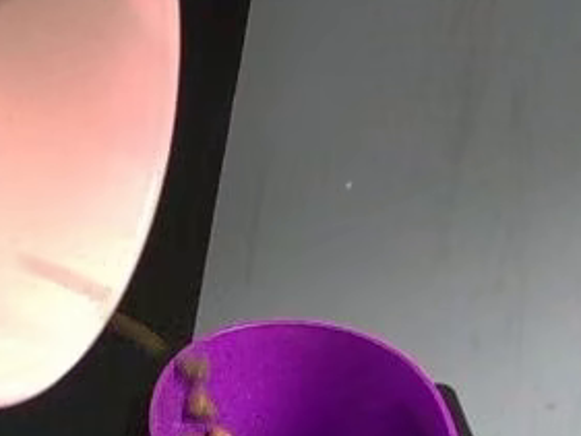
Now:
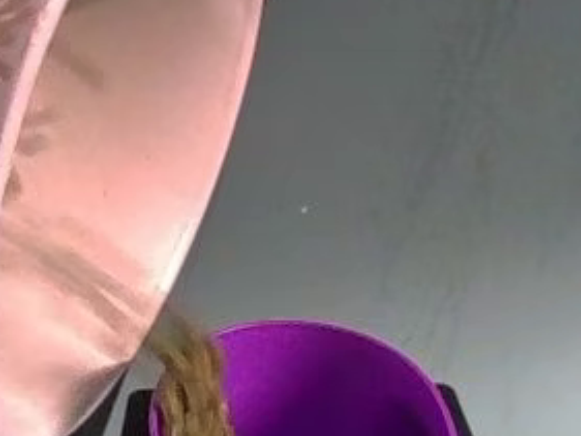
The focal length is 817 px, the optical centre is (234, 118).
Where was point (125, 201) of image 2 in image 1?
[81, 173]
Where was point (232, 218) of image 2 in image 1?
[278, 206]
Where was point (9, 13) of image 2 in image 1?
out of view
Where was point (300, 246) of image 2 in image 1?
[351, 221]
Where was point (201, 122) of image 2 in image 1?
[141, 84]
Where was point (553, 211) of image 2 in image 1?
out of view
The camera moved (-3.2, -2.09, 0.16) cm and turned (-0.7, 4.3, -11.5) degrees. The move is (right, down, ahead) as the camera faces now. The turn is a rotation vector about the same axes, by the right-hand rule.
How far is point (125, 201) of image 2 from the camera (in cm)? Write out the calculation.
Same point in image 1: (81, 173)
Lens distortion: small
Corrected for the turn = (81, 173) rotated by (0.7, -4.3, 11.5) degrees = (10, 126)
Shift in x = 10 − 125 = -115 px
Pixels from centre = 10 − 234 = -224 px
Depth = (focal length × move right − pixels from centre × move ahead) / shift = (817 × (-3.2) − (-224) × 0.16) / (-115) = (-2614.4 − (-35.84)) / (-115) = -2578.56 / (-115) = 22.4 cm
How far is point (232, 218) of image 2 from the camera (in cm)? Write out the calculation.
Same point in image 1: (278, 206)
Lens distortion: small
Corrected for the turn = (278, 206) rotated by (0.7, -4.3, 11.5) degrees = (200, 197)
Shift in x = 200 − 232 = -32 px
Pixels from centre = 200 − 234 = -34 px
Depth = (focal length × move right − pixels from centre × move ahead) / shift = (817 × (-3.2) − (-34) × 0.16) / (-32) = (-2614.4 − (-5.44)) / (-32) = -2608.96 / (-32) = 81.5 cm
